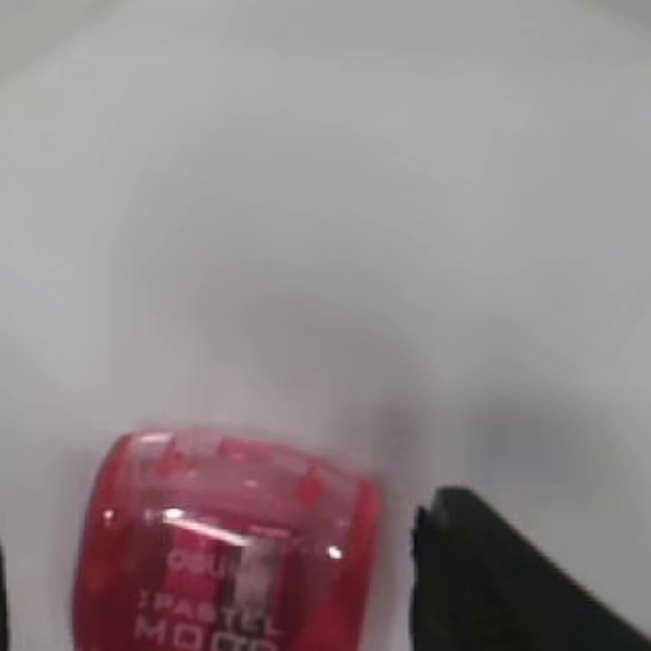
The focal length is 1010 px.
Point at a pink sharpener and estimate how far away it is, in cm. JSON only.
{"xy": [231, 598], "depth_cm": 12.1}
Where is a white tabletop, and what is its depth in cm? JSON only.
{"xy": [373, 227], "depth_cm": 13.9}
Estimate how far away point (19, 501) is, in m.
0.147
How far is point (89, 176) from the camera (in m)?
0.146
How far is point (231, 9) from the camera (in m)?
0.142
